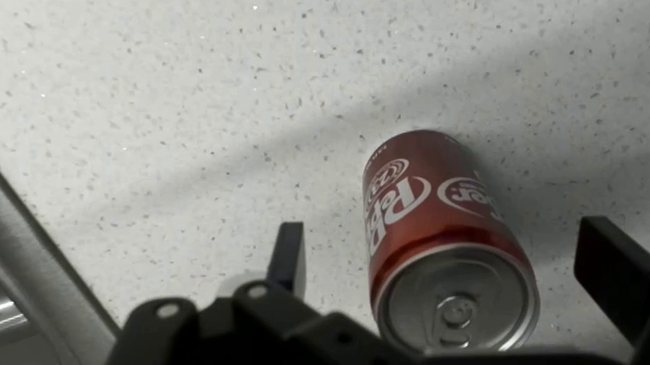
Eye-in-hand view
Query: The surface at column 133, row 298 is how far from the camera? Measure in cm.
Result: Approximately 29.9 cm.
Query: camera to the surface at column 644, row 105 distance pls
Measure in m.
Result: 0.238 m from the camera.
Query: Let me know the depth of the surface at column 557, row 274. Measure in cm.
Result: Close to 28.2 cm.
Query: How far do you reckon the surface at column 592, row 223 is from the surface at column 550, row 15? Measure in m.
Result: 0.117 m
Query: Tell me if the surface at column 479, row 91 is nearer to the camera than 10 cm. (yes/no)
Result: No.
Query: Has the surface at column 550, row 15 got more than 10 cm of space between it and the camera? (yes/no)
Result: Yes.
